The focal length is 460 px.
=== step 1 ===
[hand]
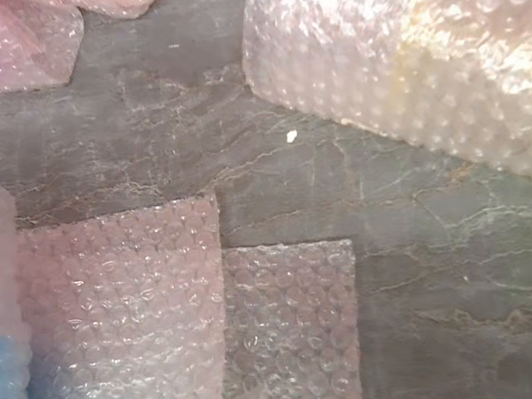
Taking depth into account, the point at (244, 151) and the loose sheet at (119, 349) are 11.7 centimeters apart.
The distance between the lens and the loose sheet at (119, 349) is 21.2 centimeters.
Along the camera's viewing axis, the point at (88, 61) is 30.0 centimeters out.
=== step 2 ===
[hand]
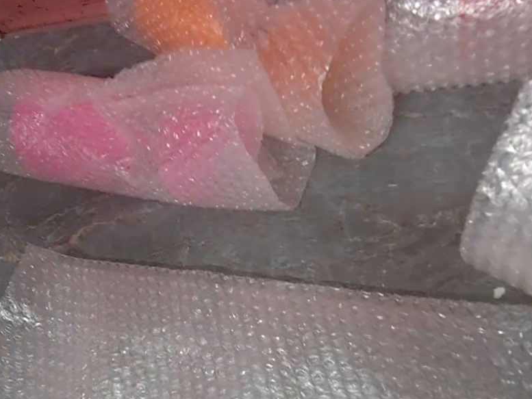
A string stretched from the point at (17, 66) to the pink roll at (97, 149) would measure 35.5 centimeters.
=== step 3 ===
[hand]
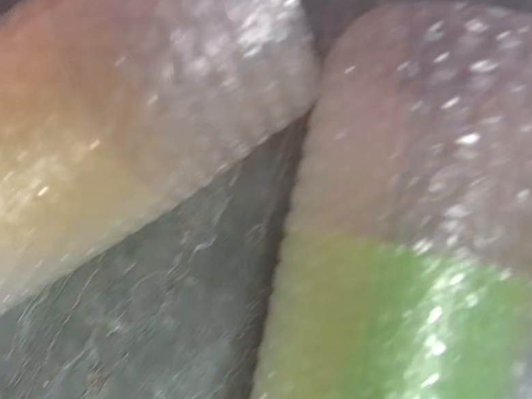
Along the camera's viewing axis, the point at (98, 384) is 22.4 centimeters out.
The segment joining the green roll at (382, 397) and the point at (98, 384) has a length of 15.6 centimeters.
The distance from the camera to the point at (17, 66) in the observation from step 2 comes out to 62.4 centimeters.
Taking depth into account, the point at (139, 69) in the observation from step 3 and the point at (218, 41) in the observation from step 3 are 2.6 centimeters apart.
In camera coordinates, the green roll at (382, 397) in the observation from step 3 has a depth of 13.1 centimeters.
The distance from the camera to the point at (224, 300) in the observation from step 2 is 33.0 centimeters.
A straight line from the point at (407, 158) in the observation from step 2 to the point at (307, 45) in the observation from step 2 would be 10.8 centimeters long.
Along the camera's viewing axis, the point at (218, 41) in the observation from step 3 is 14.8 centimeters out.
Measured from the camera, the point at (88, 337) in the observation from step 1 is 21.6 centimeters away.
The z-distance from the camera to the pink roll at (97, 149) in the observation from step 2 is 35.9 centimeters.
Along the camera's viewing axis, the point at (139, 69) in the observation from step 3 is 15.0 centimeters out.
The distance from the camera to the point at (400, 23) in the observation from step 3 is 14.3 centimeters.
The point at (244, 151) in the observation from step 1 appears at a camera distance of 25.7 centimeters.
